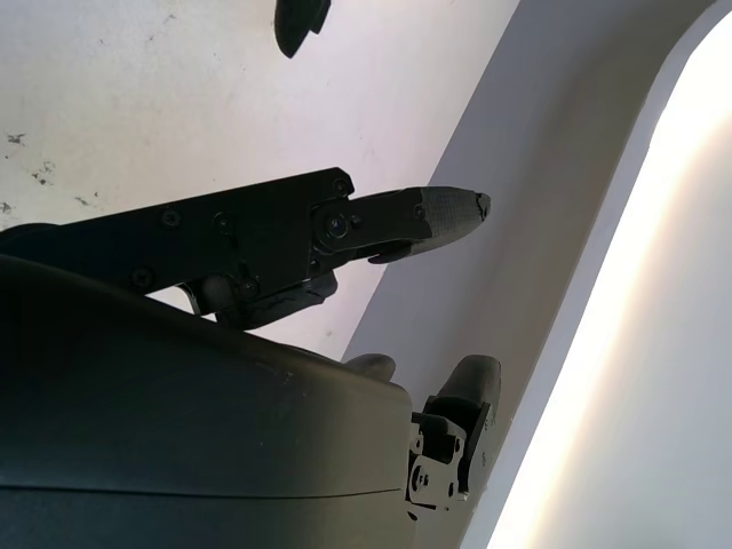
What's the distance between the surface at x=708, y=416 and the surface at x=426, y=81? Roughly 57.5 centimetres.
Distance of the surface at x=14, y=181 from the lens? Roughly 19.9 centimetres.
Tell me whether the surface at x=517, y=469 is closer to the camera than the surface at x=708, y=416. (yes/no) Yes.
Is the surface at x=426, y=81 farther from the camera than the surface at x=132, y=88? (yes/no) Yes.
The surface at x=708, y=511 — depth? Roughly 58.2 centimetres.
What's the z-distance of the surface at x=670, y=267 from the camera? Roughly 62.5 centimetres.
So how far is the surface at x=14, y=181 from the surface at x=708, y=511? Roughly 79.0 centimetres.
